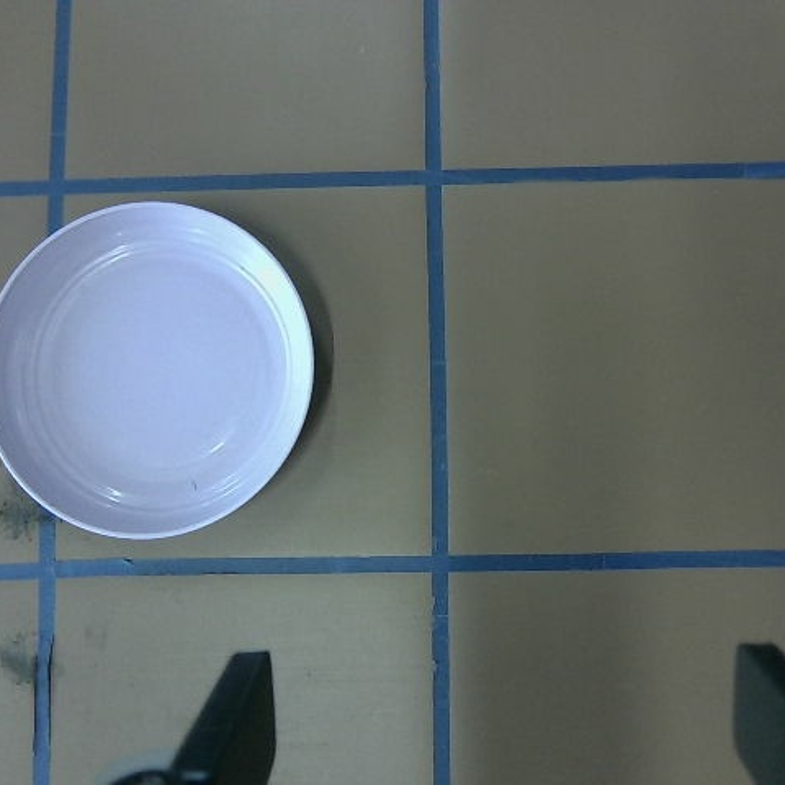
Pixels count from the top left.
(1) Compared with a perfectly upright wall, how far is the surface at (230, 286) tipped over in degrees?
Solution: 78
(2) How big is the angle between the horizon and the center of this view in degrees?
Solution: 83
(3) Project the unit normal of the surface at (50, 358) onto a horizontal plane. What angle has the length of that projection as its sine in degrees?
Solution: 14
